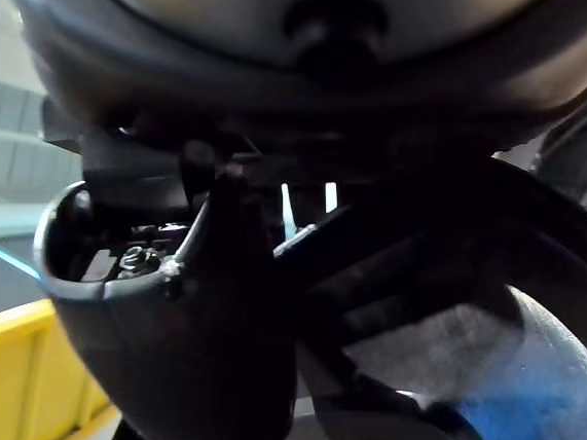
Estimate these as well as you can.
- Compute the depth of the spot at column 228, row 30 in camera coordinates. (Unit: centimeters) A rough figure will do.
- About 5 centimetres.
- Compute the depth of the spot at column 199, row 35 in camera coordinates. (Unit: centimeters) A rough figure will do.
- About 5 centimetres.
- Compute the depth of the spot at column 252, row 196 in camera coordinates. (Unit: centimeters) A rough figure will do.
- About 8 centimetres.
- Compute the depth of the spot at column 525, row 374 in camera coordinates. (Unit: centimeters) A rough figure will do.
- About 9 centimetres.
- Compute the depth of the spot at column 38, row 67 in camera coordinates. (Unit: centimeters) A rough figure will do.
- About 6 centimetres.
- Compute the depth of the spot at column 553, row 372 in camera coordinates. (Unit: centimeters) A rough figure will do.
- About 9 centimetres.
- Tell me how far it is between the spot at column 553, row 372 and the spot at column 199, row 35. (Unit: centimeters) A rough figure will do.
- About 12 centimetres.
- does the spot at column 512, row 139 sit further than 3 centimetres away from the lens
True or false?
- True.
